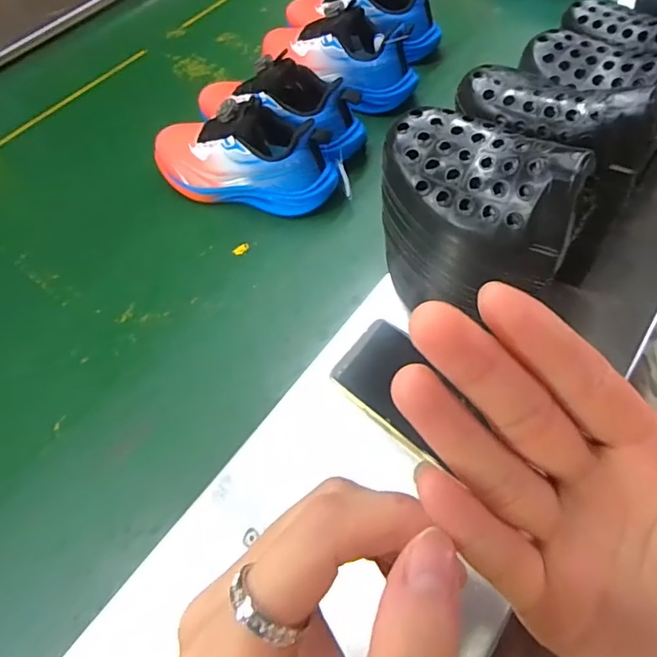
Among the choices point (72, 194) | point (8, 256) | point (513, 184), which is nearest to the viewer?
point (513, 184)

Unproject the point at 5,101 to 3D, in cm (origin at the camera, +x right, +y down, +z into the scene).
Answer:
(-61.6, -45.2, 100.3)

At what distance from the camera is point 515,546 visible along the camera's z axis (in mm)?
145

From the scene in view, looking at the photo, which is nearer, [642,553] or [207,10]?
[642,553]

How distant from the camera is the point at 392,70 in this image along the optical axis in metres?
0.609

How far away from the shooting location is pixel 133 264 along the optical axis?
0.625 m

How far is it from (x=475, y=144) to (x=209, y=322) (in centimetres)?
36.1

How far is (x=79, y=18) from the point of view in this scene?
984 millimetres

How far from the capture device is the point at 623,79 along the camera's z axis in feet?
1.234

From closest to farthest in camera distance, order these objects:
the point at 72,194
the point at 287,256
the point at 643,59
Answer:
the point at 643,59, the point at 287,256, the point at 72,194

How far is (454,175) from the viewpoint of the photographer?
1.025 ft

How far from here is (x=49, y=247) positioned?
26.28 inches

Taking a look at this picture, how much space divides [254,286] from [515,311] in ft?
1.564

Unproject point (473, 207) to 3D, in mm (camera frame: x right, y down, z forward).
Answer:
(95, -80, 310)

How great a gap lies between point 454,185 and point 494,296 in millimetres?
212

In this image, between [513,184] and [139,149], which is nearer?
[513,184]

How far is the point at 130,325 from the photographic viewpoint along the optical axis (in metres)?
0.580

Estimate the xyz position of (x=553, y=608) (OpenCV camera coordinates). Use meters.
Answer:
(0.065, 0.077, 0.154)

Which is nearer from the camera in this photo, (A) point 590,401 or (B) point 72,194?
(A) point 590,401

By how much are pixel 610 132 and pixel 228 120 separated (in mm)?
401

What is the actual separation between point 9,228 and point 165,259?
0.813ft

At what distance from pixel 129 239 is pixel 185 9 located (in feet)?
1.766

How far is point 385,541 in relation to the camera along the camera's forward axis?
0.469 ft
